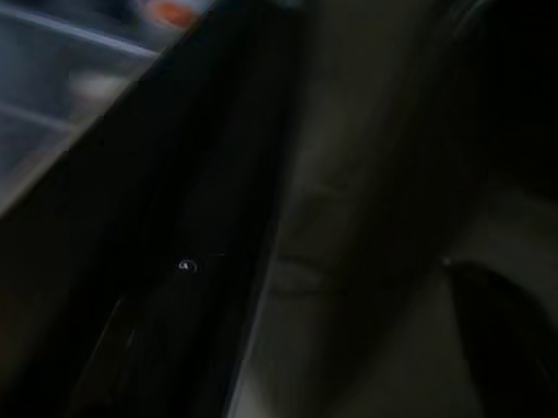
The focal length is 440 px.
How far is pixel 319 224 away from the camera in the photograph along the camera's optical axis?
0.853m

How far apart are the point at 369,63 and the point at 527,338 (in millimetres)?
814

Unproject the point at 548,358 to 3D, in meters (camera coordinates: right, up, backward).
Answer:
(0.043, -0.024, -0.071)

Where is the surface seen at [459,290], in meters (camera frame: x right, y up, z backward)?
(0.040, -0.018, -0.098)

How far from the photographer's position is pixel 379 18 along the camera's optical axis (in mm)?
835

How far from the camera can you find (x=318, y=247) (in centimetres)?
85.2

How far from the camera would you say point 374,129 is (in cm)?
81.8

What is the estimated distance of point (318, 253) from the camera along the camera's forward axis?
2.794 ft

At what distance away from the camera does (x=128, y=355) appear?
0.071 m

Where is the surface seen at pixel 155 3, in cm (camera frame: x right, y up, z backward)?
(-20.5, 34.0, -71.7)

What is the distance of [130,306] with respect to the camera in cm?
7.8

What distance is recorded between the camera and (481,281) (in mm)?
91

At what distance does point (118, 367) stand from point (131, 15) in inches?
31.66

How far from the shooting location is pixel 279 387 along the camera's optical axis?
0.863m
